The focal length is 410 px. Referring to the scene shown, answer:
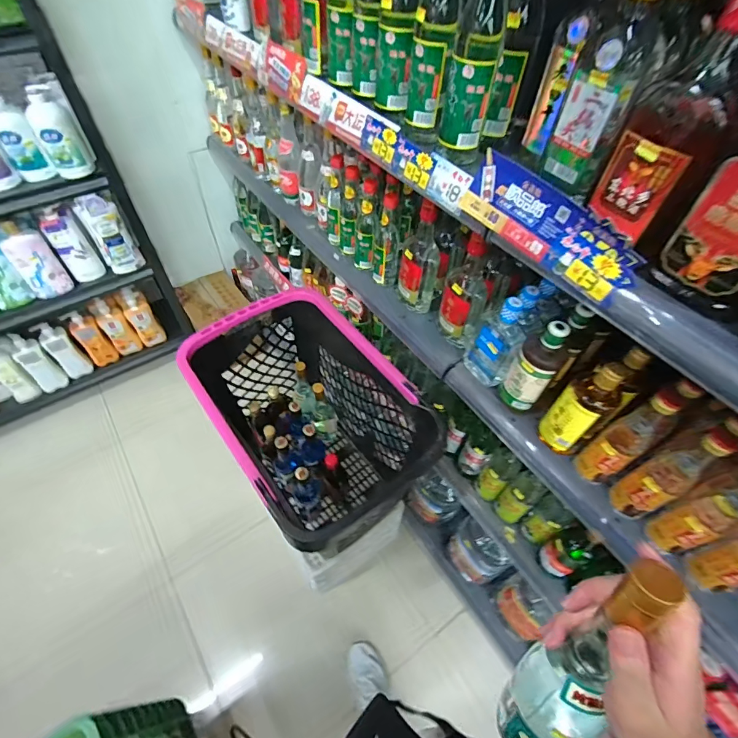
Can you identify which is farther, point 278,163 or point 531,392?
point 278,163

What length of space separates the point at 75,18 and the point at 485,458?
1537 millimetres

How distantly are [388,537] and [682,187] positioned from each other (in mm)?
1174

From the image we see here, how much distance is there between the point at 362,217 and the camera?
0.886m

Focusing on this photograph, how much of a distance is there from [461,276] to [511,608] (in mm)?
864

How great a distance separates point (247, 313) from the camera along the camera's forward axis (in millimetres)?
982

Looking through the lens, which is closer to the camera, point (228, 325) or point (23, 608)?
point (228, 325)

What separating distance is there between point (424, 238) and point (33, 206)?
3.856ft

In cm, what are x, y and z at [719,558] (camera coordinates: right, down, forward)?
(44.8, 24.2, 52.6)

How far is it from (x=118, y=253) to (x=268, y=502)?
109.5 centimetres

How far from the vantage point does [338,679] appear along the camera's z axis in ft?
3.727

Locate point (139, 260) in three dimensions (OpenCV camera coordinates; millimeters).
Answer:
(-799, -376, 1401)

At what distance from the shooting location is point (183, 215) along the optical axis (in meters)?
1.567

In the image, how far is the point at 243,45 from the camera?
88.9 cm

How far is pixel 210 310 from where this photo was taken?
62.80 inches

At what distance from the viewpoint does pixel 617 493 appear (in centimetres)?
62.1

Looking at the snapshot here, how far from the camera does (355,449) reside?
4.074 ft

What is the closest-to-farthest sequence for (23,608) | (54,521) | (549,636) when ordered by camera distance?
(549,636)
(23,608)
(54,521)

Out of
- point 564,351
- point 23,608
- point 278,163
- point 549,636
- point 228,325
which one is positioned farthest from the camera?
point 23,608

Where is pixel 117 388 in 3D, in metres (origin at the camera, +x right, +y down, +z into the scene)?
(-1.056, 0.084, 1.694)

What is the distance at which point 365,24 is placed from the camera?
0.617m

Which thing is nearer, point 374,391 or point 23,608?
point 374,391

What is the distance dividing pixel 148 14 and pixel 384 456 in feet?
4.606
